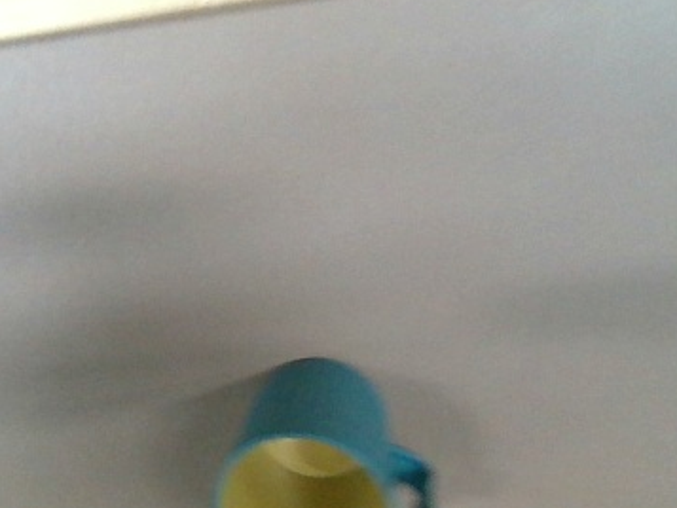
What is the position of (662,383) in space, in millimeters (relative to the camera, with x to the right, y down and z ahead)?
(170, 69, 400)

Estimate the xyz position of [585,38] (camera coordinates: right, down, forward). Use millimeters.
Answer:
(117, -103, 363)

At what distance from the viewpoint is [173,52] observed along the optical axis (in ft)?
1.220

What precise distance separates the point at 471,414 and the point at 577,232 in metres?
0.114

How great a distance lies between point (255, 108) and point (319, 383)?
0.145 meters

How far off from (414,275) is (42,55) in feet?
0.745

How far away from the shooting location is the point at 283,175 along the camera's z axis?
15.21 inches

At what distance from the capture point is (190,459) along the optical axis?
0.424m

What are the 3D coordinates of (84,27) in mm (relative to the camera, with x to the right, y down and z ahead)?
(-130, -116, 366)

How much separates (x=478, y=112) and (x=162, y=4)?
0.544ft

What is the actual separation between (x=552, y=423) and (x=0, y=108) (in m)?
0.344

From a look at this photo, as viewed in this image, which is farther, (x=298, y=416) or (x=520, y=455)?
(x=520, y=455)

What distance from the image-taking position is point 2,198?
1.283 feet

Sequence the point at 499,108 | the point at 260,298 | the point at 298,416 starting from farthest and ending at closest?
the point at 260,298, the point at 499,108, the point at 298,416

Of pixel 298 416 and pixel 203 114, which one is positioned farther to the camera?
pixel 203 114

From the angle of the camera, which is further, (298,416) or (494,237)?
(494,237)

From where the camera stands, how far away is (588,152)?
37.5cm

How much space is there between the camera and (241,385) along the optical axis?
1.352 feet

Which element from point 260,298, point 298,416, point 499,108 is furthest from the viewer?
point 260,298

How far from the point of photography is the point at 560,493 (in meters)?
0.419

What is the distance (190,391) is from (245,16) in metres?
0.207

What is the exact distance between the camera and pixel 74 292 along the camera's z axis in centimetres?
40.4

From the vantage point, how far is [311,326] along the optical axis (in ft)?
1.327
